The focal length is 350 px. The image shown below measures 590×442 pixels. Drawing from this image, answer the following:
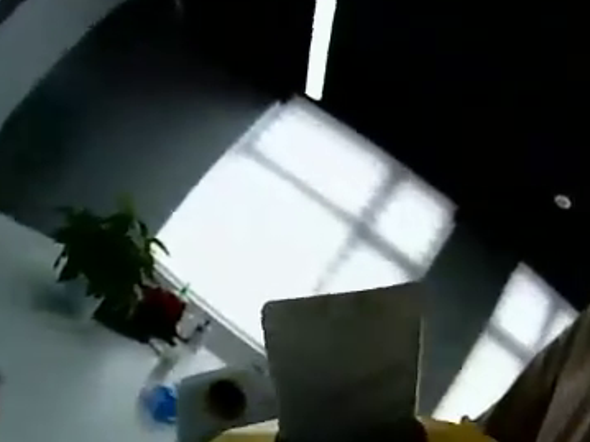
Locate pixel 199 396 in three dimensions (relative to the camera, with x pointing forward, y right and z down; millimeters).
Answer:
(192, -62, 106)

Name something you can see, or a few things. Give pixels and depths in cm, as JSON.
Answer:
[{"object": "pale tube", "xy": [342, 363], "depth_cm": 9.3}]

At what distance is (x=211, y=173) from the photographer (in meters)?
2.60

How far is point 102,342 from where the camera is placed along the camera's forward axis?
873 mm

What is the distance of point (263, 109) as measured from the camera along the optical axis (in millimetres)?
2725

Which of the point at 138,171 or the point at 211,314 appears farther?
the point at 138,171

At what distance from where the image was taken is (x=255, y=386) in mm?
211

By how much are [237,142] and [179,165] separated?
472 millimetres

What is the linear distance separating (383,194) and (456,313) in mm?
1036

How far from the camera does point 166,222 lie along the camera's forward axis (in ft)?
8.00

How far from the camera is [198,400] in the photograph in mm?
190

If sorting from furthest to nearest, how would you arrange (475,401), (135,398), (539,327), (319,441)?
(539,327) → (475,401) → (135,398) → (319,441)

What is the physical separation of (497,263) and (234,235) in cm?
202.6

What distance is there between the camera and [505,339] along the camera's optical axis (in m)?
2.21

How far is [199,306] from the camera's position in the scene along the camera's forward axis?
89.48 inches

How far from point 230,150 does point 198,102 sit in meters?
0.54

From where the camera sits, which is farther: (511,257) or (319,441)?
(511,257)

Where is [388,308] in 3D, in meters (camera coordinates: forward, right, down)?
(0.095, 0.027, 0.025)
